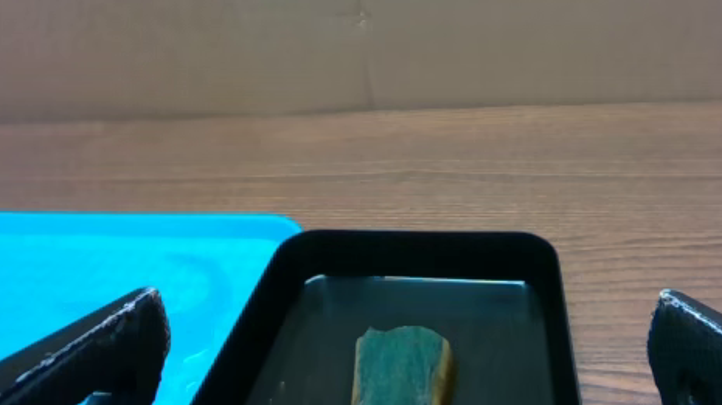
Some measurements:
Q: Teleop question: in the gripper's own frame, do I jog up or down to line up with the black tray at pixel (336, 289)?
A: Down.
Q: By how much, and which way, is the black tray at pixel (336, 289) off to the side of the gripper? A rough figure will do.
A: Left 5 cm.
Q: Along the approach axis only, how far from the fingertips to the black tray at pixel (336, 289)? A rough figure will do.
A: 21 cm.
